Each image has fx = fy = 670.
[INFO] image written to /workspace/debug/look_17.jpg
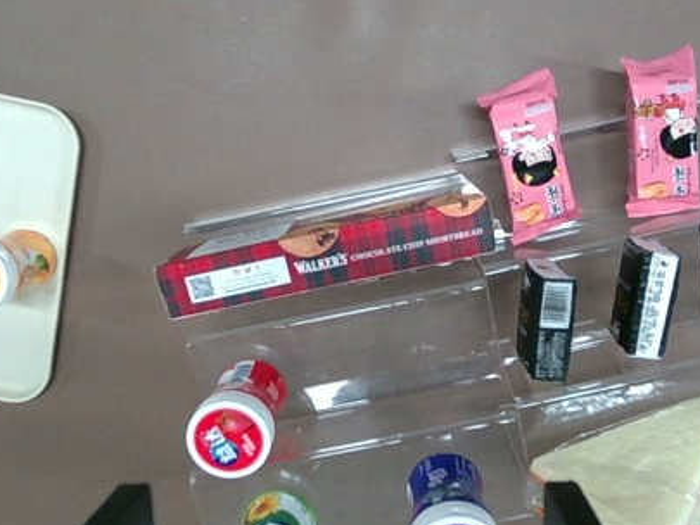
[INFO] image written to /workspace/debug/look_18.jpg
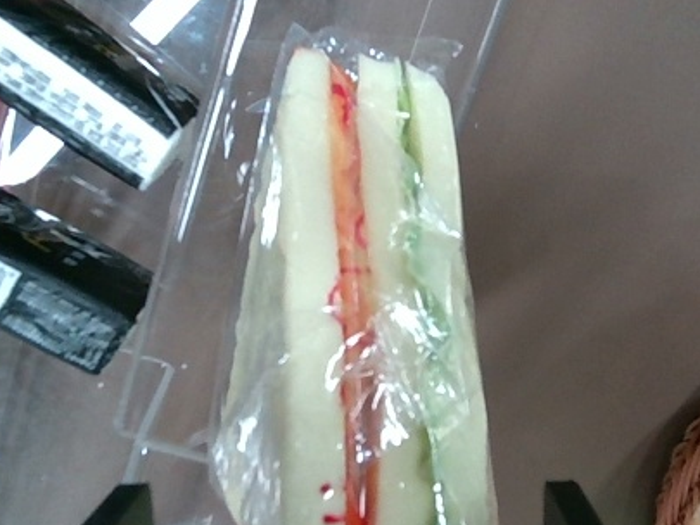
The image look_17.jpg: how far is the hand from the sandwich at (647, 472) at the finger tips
Approx. 30.7 cm.
